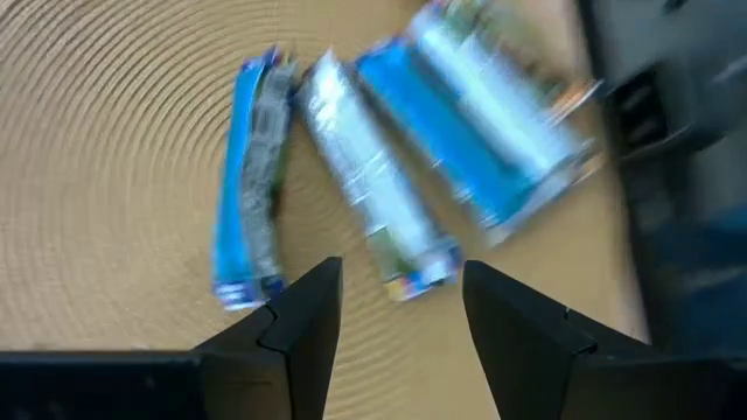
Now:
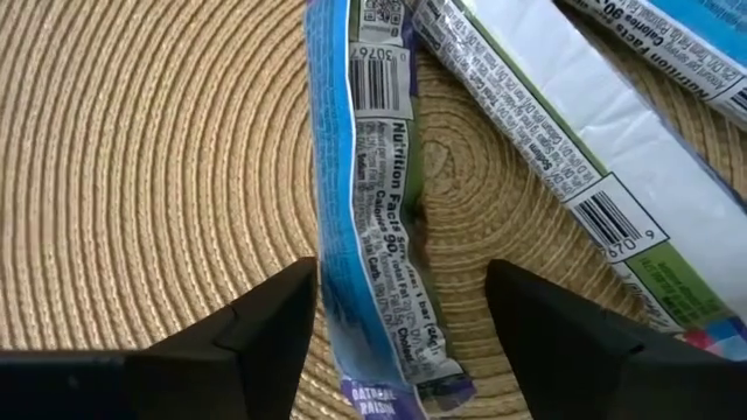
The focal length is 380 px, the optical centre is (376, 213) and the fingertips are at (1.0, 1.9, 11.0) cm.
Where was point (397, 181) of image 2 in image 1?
[266, 173]
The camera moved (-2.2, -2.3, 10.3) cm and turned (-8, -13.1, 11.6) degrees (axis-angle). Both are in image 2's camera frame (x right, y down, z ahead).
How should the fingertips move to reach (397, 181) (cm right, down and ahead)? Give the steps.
Match in image 1: (266, 173)
Lens distortion: small
Corrected for the turn = (266, 173) rotated by (8, 13.1, -11.6) degrees = (343, 135)
Shift in x = 343 - 397 = -54 px
Pixels from centre = 343 - 376 = -33 px
Depth = (focal length * move right - pixels from centre * move ahead) / shift = (380 * (-2.2) - (-33) * 10.3) / (-54) = (-836 - (-339.9)) / (-54) = -496.1 / (-54) = 9.2 cm
Right of the camera = (x - centre x) * depth / focal length = (397 - 376) * 9.2 / 380 = 0.5 cm
Down from the camera = (y - centre y) * depth / focal length = (181 - 213) * 9.2 / 380 = -0.8 cm
From the fingertips = (right, down, depth) - fingertips = (0.5, -0.8, 9.2) - (1.0, 1.9, 11.0) = (-0.5, -2.7, -1.8) cm
Would the fingertips close on that exact spot? no
